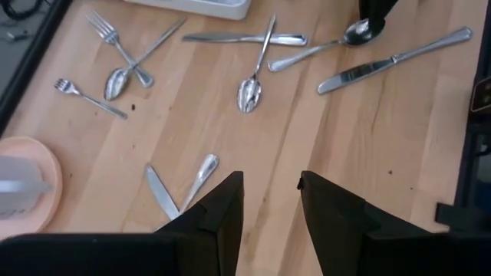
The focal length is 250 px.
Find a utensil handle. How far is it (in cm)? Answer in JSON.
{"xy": [461, 35], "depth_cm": 35.7}
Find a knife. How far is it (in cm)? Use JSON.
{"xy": [360, 72], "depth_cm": 36.8}
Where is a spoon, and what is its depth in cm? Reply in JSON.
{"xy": [249, 88], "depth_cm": 38.7}
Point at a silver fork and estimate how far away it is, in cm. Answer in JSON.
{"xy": [106, 31], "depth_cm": 46.6}
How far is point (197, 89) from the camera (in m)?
0.409
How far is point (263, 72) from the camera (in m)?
0.398
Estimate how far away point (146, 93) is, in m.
0.423
